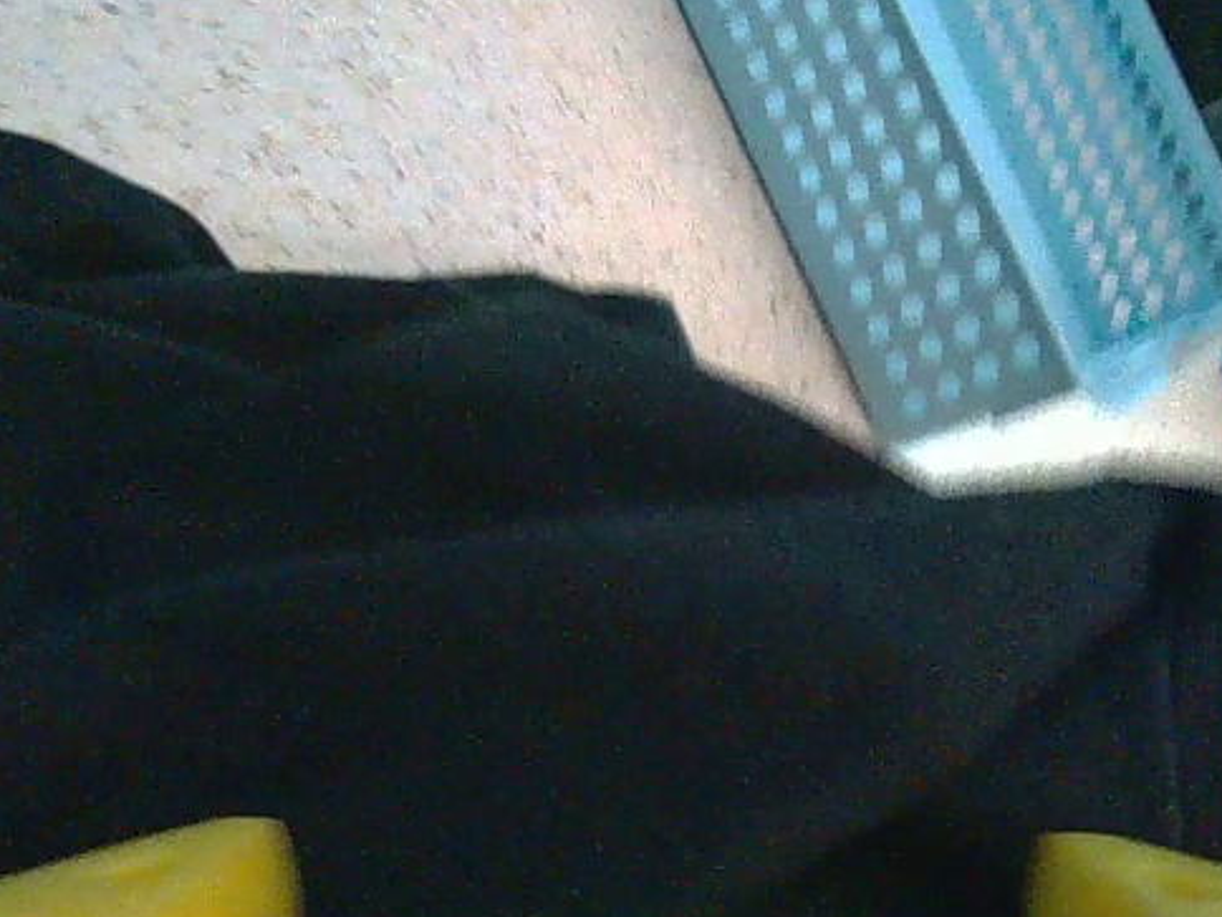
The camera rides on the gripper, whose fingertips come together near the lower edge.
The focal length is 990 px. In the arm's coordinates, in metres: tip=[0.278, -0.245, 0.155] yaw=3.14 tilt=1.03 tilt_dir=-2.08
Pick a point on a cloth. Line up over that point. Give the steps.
Cloth: at (662, 736)
Spot straight below the gripper: (626, 883)
Offset right in the image ≈ 0.003 m
Offset up in the image ≈ 0.014 m
Image right, in the arm's axes = (cos(yaw), sin(yaw)) = (cos(3.14), sin(3.14)) = (-1.000, 0.002)
Image up, in the arm's axes = (-sin(yaw), cos(yaw)) = (-0.002, -1.000)
Move = offset right * image right + offset up * image up = 0.003 * (-1.000, 0.002) + 0.014 * (-0.002, -1.000) = (-0.003, -0.014) m
Goal = tip + move = (0.278, -0.245) + (-0.003, -0.014) = (0.275, -0.259) m
Length of the move = sqrt((-0.003)^2 + (-0.014)^2) = 0.014 m
Lined up before moving (within 0.02 m)? 0.014 < 0.02, so yes
